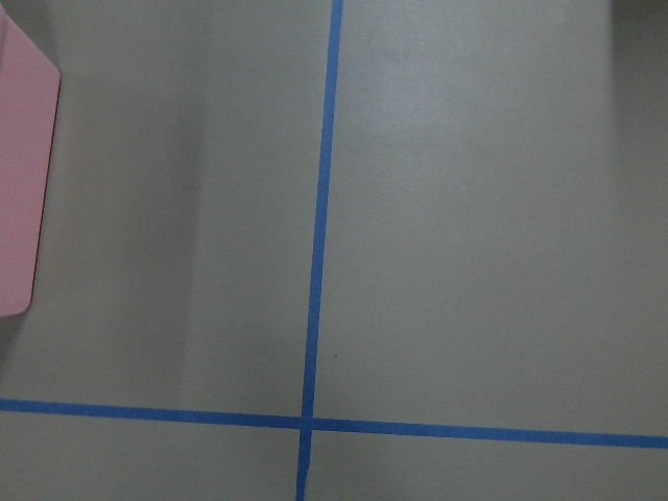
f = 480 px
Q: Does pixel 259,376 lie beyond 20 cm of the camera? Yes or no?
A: Yes
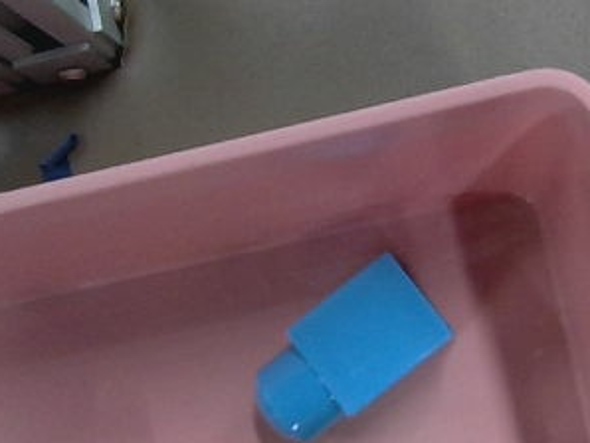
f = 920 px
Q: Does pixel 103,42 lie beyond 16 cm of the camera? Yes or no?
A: Yes
